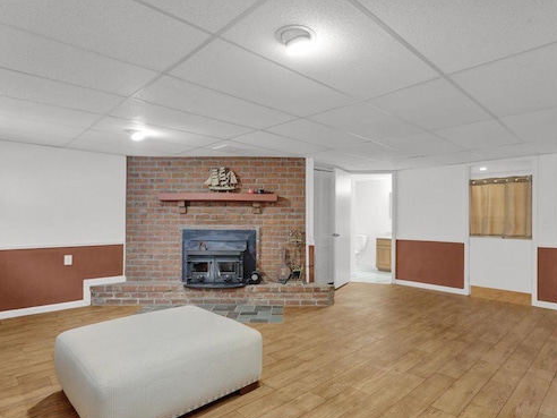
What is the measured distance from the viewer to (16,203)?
165 inches

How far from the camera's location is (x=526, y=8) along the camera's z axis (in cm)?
132

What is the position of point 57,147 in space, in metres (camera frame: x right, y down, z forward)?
(-2.90, -0.80, 4.49)

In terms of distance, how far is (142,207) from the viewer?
494 cm

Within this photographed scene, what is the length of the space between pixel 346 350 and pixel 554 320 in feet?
9.48

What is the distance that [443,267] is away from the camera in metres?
5.32

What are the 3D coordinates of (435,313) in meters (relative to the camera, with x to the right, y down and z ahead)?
(2.07, 1.37, 4.06)

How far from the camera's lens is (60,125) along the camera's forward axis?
3372 millimetres

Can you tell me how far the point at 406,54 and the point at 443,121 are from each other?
4.58ft

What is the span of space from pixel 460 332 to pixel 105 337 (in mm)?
3375

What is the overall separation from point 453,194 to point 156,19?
5121 mm

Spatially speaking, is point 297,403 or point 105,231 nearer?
point 297,403

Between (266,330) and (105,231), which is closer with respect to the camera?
(266,330)

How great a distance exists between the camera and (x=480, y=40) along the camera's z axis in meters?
1.57

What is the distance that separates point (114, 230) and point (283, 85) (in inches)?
148

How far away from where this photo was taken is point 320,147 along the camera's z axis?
162 inches

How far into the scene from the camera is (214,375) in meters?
2.03

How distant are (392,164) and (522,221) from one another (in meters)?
2.31

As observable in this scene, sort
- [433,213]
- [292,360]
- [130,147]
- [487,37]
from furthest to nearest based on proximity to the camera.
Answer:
[433,213] > [130,147] > [292,360] > [487,37]

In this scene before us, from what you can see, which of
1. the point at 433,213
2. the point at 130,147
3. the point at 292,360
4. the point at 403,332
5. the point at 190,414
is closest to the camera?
the point at 190,414

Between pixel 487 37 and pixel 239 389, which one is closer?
pixel 487 37

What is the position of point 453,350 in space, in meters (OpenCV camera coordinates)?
(1.65, 1.34, 2.88)

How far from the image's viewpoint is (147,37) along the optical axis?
170 cm
